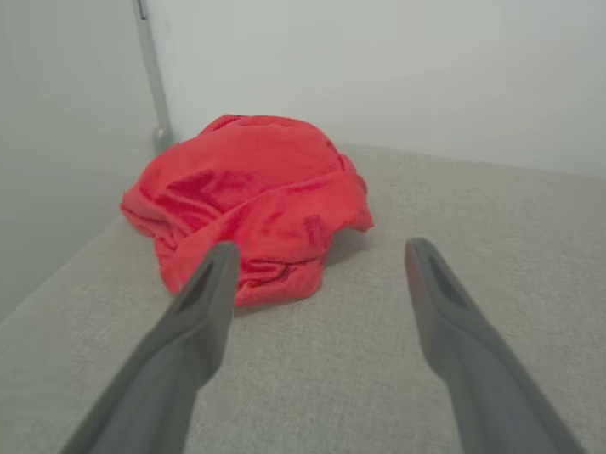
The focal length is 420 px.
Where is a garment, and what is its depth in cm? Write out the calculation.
Position in the image: (249, 194)
Edge pixels: (160, 270), (346, 156)
Apparent span = sqrt((346 - 160)**2 + (270 - 156)**2) = 218 px
Physical span ~ 15.5 cm
Depth = focal length * physical span / apparent span = 420 * 15.5 / 218 = 29.9 cm
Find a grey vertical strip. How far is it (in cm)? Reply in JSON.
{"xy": [147, 42], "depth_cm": 70.6}
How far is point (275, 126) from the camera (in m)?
0.34
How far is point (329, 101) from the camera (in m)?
0.69
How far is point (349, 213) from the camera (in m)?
0.28
